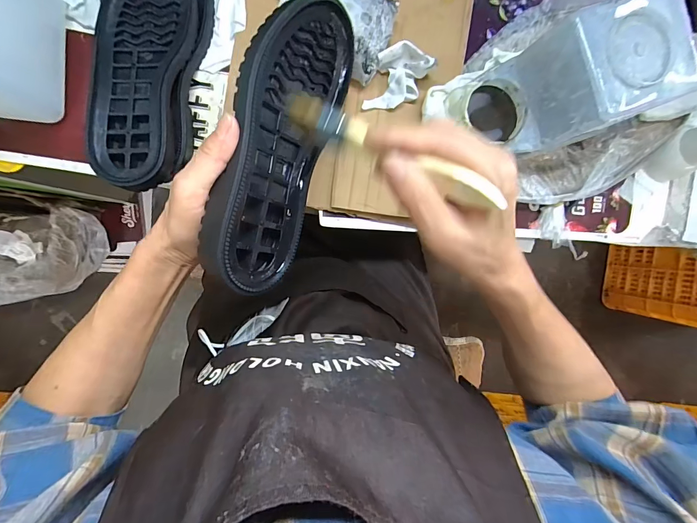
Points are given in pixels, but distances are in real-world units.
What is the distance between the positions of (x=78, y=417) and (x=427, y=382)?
0.264 m

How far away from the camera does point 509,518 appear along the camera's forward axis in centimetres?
18.0

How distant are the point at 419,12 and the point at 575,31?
0.572 ft

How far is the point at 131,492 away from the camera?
17.1cm

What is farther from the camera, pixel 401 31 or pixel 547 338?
pixel 401 31

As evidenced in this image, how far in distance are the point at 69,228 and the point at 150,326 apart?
84.7cm

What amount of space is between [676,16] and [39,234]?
1258mm

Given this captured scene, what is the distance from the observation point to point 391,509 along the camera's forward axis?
157 millimetres

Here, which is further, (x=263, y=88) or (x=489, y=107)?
(x=489, y=107)

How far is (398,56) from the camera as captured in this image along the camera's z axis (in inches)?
13.92

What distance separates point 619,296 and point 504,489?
4.794 ft

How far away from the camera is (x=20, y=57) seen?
29.2 cm

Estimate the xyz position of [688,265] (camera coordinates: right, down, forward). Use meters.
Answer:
(1.059, 0.009, 1.063)

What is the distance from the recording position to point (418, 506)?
0.160m

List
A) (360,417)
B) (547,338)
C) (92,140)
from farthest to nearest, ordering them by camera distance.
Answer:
(92,140) > (547,338) > (360,417)

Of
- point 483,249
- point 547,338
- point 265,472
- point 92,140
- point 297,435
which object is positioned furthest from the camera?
point 92,140

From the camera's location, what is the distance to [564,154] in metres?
0.421

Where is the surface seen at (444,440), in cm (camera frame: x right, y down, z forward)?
(5.7, 10.6, 20.8)

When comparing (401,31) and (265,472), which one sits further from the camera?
(401,31)

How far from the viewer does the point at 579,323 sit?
1358 mm

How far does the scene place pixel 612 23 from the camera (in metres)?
0.282

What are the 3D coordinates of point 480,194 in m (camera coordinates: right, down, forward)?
(0.070, -0.036, 0.180)
